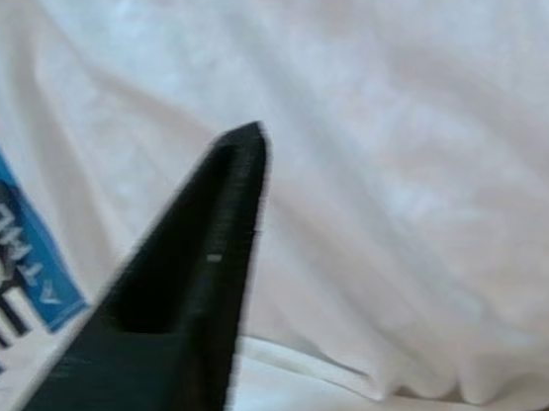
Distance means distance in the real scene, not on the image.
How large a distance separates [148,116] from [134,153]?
0.022 metres

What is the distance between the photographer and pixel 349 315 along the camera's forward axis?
0.284 meters

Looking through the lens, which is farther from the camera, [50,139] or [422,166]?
[50,139]

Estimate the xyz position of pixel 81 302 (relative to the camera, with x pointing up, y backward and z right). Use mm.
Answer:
(-50, -349, -97)

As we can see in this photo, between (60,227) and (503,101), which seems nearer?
(503,101)

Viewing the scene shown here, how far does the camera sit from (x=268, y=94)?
0.272m

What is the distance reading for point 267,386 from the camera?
0.997 feet

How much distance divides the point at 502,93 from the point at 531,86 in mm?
12

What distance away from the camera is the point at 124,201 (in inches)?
12.49

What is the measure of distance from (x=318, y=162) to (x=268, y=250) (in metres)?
0.046

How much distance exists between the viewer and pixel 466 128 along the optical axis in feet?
0.799

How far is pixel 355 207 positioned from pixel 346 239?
14 millimetres

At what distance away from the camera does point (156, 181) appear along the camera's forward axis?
0.988 feet

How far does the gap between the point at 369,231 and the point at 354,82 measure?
0.204 ft

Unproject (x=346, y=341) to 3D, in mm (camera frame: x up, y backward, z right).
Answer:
(-61, -290, 33)

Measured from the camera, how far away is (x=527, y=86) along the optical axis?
0.761 ft

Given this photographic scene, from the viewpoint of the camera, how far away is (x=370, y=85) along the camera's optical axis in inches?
9.88

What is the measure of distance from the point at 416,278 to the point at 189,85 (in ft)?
0.424

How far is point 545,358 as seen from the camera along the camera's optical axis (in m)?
0.280

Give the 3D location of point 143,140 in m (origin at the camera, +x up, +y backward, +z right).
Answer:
(0.030, -0.299, -0.058)
